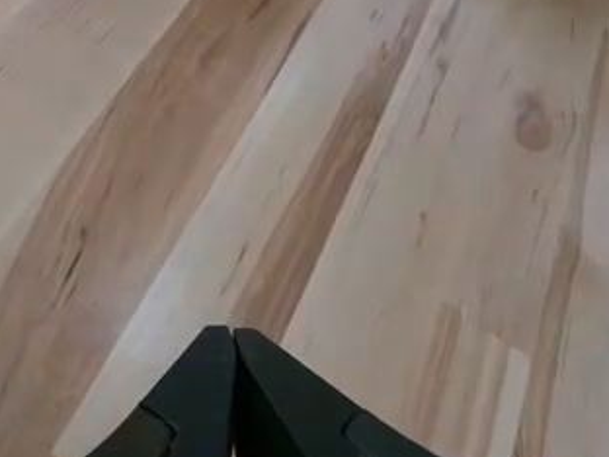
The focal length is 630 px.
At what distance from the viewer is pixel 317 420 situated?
0.071 meters

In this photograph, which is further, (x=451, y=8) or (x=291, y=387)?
(x=451, y=8)

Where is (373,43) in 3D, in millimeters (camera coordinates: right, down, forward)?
(28, -79, 284)

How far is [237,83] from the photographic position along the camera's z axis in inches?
9.42

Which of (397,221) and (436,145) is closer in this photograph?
(397,221)

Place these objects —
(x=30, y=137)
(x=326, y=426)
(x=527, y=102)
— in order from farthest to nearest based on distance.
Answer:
(x=527, y=102) → (x=30, y=137) → (x=326, y=426)

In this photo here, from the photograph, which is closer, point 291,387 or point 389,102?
point 291,387

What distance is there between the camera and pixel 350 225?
9.27 inches

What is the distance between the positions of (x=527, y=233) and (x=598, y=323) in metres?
0.044

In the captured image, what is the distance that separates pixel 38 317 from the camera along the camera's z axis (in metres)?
0.169

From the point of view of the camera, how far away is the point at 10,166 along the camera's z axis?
18.3 cm

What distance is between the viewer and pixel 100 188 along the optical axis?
19.5cm

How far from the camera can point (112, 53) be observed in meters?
0.219

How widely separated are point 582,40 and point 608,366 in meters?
0.177

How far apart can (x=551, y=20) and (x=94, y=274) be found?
10.99 inches

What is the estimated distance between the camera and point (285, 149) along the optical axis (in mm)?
237

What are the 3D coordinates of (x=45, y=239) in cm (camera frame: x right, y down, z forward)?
(-7.7, 0.3, 17.9)

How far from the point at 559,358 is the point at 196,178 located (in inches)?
5.96

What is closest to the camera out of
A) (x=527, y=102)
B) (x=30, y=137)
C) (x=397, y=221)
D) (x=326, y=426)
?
(x=326, y=426)

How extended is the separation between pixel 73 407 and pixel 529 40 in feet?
0.921

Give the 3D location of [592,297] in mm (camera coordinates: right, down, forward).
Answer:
(113, 28, 277)

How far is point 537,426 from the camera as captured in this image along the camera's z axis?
237 mm

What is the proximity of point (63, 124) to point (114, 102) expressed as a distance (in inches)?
0.80
